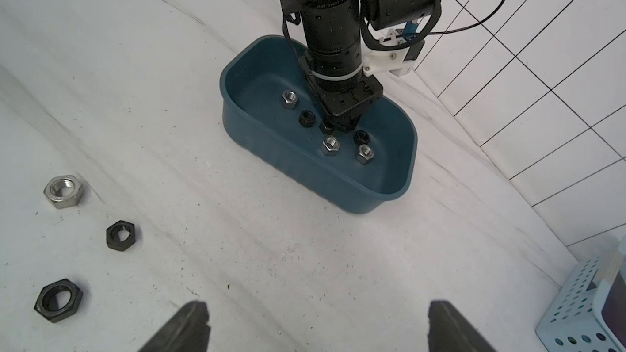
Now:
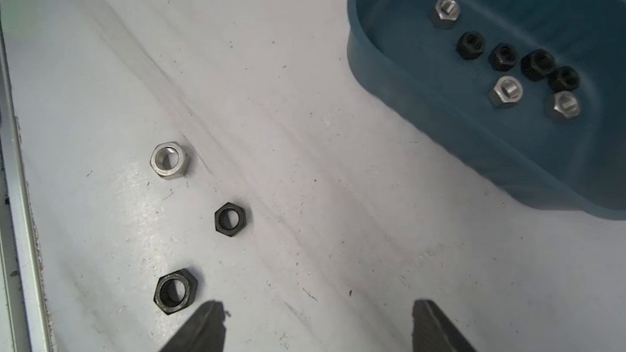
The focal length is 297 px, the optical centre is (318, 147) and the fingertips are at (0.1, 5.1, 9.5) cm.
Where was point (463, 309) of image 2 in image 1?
[316, 287]
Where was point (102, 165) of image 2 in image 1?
out of view
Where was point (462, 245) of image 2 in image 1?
[312, 243]
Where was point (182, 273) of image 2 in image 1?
[68, 282]
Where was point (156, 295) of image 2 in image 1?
[37, 304]
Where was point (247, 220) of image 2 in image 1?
[136, 237]
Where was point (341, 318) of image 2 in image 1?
[220, 308]
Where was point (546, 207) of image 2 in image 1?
[363, 211]
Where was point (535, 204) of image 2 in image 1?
[356, 210]
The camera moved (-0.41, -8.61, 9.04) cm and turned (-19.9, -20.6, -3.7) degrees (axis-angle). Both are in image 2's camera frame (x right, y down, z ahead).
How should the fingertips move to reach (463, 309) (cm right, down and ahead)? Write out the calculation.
Match in image 1: (316, 287)
Lens distortion: small
With the camera's turn undone = (316, 287) rotated by (19.9, 20.6, 3.7) degrees = (417, 181)
Parallax in y = 181 - 309 = -128 px
Pixels from centre = 181 - 147 = 34 px
Depth = (focal length * move down - pixels from centre * move ahead) / parallax = (297 * (-8.61) - 34 * 9.04) / (-128) = (-2557.17 - 307.36) / (-128) = -2864.53 / (-128) = 22.4 cm
Right of the camera ~ 11.0 cm
Down from the camera ~ 11.4 cm
From the fingertips = (right, down, depth) - fingertips = (11.0, 11.4, 22.4) - (0.1, 5.1, 9.5) = (10.9, 6.3, 12.9) cm
If I closed now, would that point be between the fingertips? no
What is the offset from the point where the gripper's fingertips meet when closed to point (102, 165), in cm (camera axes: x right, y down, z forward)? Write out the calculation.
Match in image 1: out of view, so can't triangulate
Depth ~ 22.7 cm
Right of the camera = (x - centre x) * depth / focal length = (102 - 318) * 22.7 / 297 = -16.5 cm
Down from the camera = (y - centre y) * depth / focal length = (165 - 147) * 22.7 / 297 = 1.4 cm
From the fingertips = (right, down, depth) - fingertips = (-16.5, 1.4, 22.7) - (0.1, 5.1, 9.5) = (-16.6, -3.7, 13.2) cm
If I closed now, would that point be between the fingertips? no
